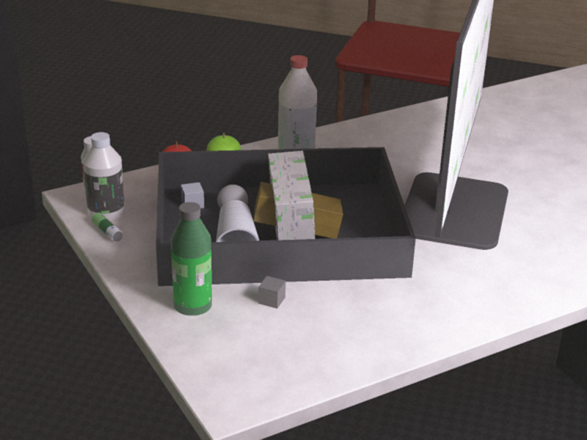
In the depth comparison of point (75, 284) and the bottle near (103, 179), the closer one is the bottle near (103, 179).
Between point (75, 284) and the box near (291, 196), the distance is one hundred seventy-one centimetres.
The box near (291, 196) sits one hundred sixty-nine centimetres from the camera.
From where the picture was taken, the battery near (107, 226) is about one hundred seventy-six centimetres away.
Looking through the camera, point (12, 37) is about three hundred twenty-one centimetres away.
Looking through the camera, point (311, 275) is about one hundred sixty-seven centimetres away.
